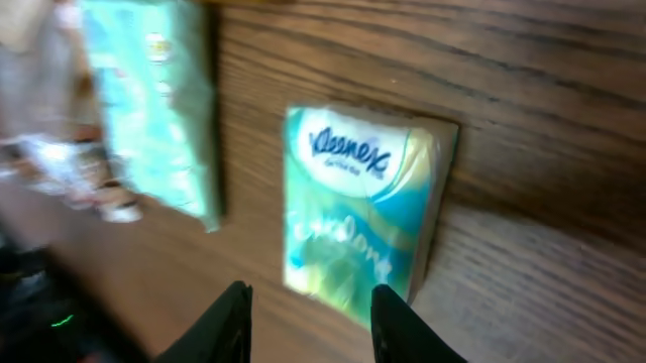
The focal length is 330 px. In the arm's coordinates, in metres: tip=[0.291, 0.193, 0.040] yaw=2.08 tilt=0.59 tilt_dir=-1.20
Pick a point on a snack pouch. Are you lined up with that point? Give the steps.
Snack pouch: at (144, 33)
Where the gripper would land: (348, 270)
Gap right in the picture: about -0.100 m
Gap up in the picture: about 0.075 m
Picture right, in the arm's axes = (cos(yaw), sin(yaw)) = (cos(2.08), sin(2.08)) = (-0.487, 0.873)
Picture up, in the arm's axes = (-sin(yaw), cos(yaw)) = (-0.873, -0.487)
Move = gap right * picture right + gap up * picture up = -0.100 * (-0.487, 0.873) + 0.075 * (-0.873, -0.487) = (-0.017, -0.124) m
Goal = tip + move = (0.291, 0.193) + (-0.017, -0.124) = (0.274, 0.069) m
Distance to move = sqrt((-0.017)^2 + (-0.124)^2) = 0.125 m
Lined up (within 0.02 m)? 0.125 >= 0.02, so no
